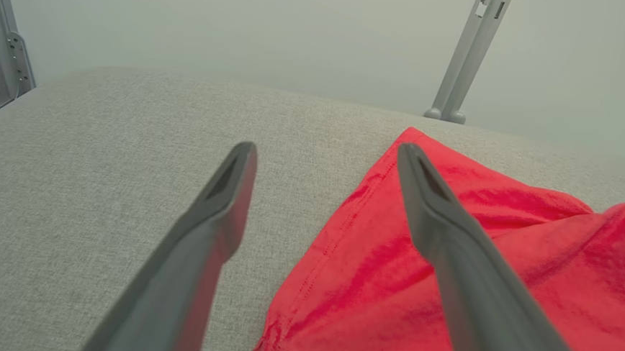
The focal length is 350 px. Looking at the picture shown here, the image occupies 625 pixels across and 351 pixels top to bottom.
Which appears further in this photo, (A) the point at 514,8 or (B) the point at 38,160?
(A) the point at 514,8

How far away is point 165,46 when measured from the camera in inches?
27.31

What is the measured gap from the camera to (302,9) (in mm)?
651

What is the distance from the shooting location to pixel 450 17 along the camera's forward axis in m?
0.663

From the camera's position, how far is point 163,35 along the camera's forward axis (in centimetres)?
67.9

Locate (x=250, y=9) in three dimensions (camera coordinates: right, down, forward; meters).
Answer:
(-0.119, -0.320, 0.650)

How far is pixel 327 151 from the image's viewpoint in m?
0.369

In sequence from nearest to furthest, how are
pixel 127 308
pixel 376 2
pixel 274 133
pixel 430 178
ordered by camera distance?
pixel 127 308 → pixel 430 178 → pixel 274 133 → pixel 376 2

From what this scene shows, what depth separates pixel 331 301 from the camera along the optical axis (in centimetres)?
23.2

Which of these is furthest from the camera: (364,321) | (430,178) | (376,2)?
(376,2)

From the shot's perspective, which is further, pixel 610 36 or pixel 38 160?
pixel 610 36

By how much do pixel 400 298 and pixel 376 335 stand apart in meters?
0.029

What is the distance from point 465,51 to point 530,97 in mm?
203

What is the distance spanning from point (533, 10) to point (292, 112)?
0.577m

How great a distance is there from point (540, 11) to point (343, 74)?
411 mm

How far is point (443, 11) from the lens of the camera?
65.5 centimetres

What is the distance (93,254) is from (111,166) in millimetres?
90

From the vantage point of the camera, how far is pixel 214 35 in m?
0.681

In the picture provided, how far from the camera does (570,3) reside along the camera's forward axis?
64.5cm

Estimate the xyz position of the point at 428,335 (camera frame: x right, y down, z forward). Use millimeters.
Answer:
(75, 102, 237)

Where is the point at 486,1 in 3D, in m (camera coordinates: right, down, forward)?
(0.339, -0.339, 0.645)

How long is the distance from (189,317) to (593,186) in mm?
502
